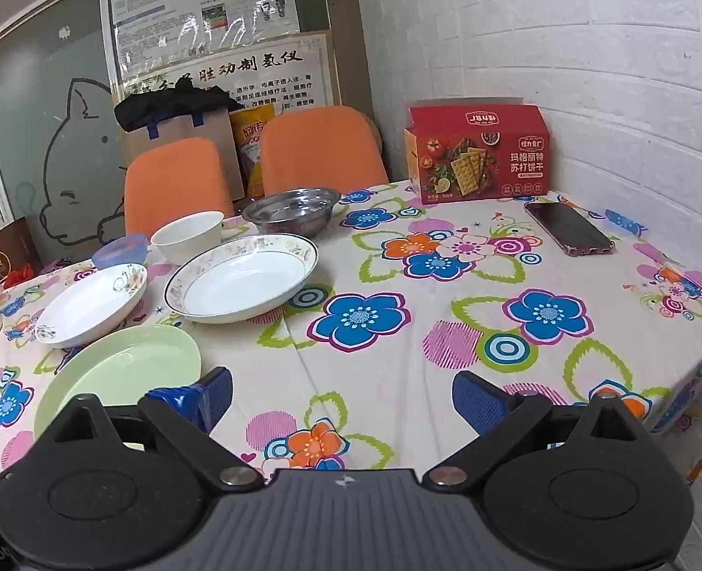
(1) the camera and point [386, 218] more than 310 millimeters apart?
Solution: yes
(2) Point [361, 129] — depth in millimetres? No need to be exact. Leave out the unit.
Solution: 1046
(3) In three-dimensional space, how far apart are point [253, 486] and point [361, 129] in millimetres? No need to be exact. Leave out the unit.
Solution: 1122
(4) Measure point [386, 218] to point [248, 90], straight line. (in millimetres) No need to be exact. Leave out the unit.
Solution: 1136
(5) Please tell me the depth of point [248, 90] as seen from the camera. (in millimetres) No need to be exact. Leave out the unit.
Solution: 1277
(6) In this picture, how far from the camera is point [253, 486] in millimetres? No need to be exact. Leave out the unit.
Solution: 53
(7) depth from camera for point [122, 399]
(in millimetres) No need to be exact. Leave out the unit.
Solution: 256
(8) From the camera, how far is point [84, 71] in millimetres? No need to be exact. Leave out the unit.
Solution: 1033
